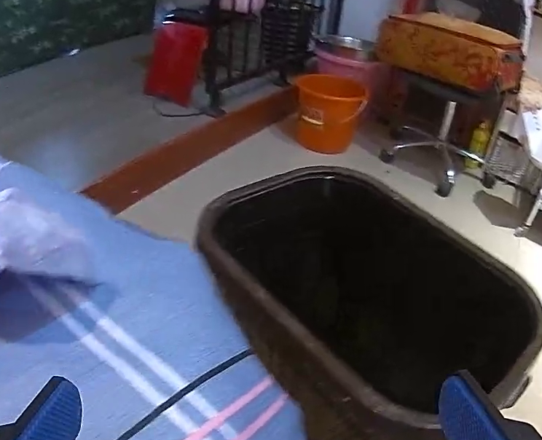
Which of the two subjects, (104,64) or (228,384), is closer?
(228,384)

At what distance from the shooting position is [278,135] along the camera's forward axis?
185.5cm

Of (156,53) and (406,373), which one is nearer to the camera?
(406,373)

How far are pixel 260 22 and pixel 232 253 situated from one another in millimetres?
1630

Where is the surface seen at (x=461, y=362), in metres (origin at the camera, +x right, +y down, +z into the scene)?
(0.179, 0.130, 0.376)

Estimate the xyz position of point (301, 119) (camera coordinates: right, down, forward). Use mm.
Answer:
(122, -393, 1725)

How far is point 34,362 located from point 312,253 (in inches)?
13.64

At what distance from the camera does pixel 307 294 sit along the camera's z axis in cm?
52.1

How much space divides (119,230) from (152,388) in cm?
13.0

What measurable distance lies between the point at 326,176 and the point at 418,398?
0.258 metres

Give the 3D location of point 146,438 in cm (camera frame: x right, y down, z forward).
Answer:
(-5.2, 9.0, 16.5)

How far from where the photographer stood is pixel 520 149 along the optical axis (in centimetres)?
164.5

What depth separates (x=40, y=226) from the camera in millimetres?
180

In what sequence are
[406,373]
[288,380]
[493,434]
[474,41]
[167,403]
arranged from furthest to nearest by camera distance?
[474,41]
[406,373]
[288,380]
[167,403]
[493,434]

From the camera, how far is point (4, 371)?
181 mm

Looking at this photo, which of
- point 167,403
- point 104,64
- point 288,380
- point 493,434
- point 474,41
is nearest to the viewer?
point 493,434

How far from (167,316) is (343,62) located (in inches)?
71.53

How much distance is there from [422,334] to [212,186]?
3.803 feet

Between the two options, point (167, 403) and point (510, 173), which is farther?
point (510, 173)

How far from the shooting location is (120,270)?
24.9 centimetres

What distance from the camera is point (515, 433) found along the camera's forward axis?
72 millimetres

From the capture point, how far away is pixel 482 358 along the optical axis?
0.349m

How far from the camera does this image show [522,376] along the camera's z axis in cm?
25.9
